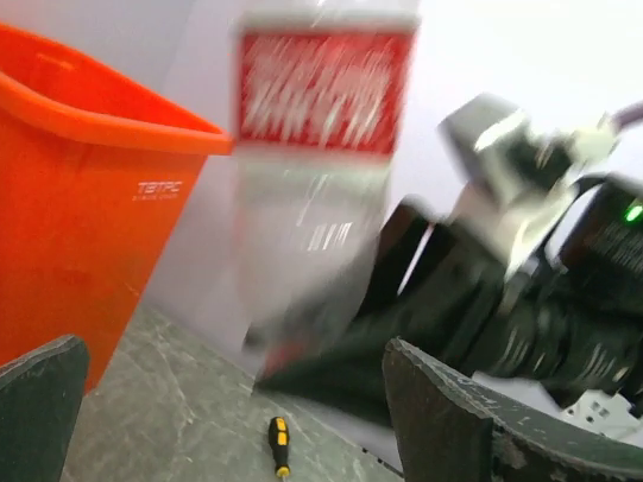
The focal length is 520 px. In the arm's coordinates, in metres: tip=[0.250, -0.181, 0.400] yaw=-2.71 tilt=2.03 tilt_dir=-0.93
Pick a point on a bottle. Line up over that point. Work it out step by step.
Bottle: pixel (323, 46)
Where the gripper would land: below the picture
Gap right in the picture: about -0.006 m
Gap up in the picture: about 0.059 m
Picture right, in the arm's axes = (cos(yaw), sin(yaw)) = (cos(-2.71), sin(-2.71)) = (-0.908, -0.418)
Picture up, in the arm's axes = (-sin(yaw), cos(yaw)) = (0.418, -0.908)
Move = gap right * picture right + gap up * picture up = -0.006 * (-0.908, -0.418) + 0.059 * (0.418, -0.908) = (0.030, -0.051) m
Goal = tip + move = (0.250, -0.181) + (0.030, -0.051) = (0.280, -0.232) m
Length of the move = sqrt(0.030^2 + (-0.051)^2) = 0.059 m
Lined up before the move (within 0.02 m)? 0.059 >= 0.02, so no
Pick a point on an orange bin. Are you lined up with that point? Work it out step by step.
Orange bin: pixel (26, 159)
Where the gripper would land: below the picture
Gap right in the picture: about -0.160 m
Gap up in the picture: about 0.263 m
Picture right, in the arm's axes = (cos(yaw), sin(yaw)) = (cos(-2.71), sin(-2.71)) = (-0.908, -0.418)
Picture up, in the arm's axes = (-sin(yaw), cos(yaw)) = (0.418, -0.908)
Move = gap right * picture right + gap up * picture up = -0.160 * (-0.908, -0.418) + 0.263 * (0.418, -0.908) = (0.255, -0.172) m
Goal = tip + move = (0.250, -0.181) + (0.255, -0.172) = (0.505, -0.353) m
Length of the move = sqrt(0.255^2 + (-0.172)^2) = 0.308 m
Lined up (within 0.02 m)? 0.308 >= 0.02, so no
